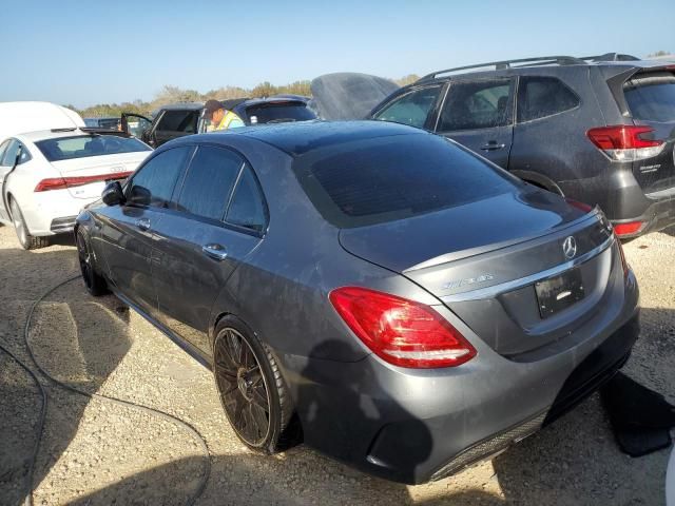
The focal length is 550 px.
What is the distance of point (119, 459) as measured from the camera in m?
2.86

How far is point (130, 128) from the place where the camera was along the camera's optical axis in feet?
44.2

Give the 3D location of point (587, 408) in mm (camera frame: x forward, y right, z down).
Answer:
(2924, 1323, 822)

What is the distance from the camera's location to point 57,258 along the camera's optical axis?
6.71 metres

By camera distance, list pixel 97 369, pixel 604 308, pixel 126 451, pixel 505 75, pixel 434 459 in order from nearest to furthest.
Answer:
1. pixel 434 459
2. pixel 604 308
3. pixel 126 451
4. pixel 97 369
5. pixel 505 75

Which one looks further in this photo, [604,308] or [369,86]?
[369,86]

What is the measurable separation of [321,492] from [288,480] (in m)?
0.18

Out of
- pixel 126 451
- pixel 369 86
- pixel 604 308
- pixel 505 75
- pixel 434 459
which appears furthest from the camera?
pixel 369 86

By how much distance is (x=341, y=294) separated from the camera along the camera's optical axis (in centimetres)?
209

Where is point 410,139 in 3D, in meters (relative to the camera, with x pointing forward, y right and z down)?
(3.14, 0.42, -0.64)

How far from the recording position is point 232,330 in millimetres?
2670

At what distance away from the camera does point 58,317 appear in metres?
4.79

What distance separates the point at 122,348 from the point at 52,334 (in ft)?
2.46

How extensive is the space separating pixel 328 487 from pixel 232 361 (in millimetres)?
756

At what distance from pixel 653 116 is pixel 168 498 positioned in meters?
4.31

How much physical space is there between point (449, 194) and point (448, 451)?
1.18 meters

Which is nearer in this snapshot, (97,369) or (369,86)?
(97,369)

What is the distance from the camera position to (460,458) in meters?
2.03

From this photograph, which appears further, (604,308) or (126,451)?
(126,451)

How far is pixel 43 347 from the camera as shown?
166 inches

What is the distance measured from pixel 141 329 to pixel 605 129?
13.0 ft

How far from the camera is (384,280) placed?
79.1 inches

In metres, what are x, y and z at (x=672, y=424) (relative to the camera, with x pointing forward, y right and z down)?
(2.66, 1.61, 0.82)
